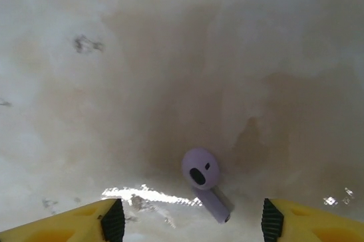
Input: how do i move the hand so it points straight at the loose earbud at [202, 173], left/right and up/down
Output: Right 3 millimetres, up 15 millimetres.
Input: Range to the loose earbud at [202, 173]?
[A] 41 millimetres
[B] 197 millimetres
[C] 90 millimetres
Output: C
